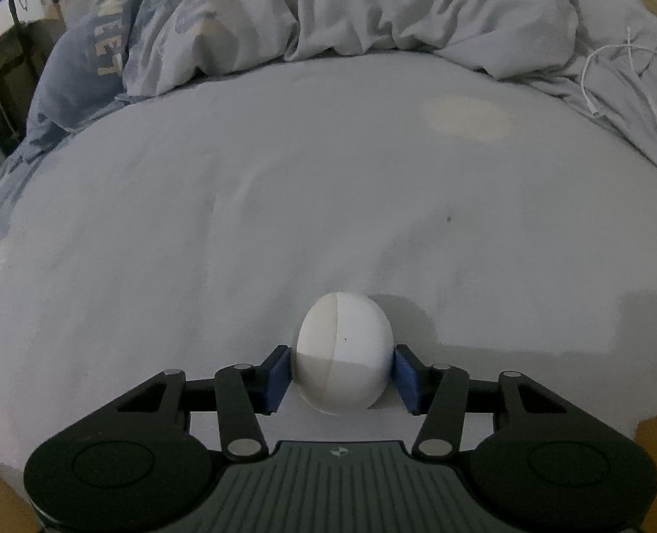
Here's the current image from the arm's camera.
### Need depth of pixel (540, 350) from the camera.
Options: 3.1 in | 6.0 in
6.0 in

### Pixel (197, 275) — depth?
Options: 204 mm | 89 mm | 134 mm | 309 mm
204 mm

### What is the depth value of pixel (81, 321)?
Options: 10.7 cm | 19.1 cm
19.1 cm

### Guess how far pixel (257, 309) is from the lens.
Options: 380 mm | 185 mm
185 mm

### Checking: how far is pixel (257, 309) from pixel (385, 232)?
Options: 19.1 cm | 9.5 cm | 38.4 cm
9.5 cm

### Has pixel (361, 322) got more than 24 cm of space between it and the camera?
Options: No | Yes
No

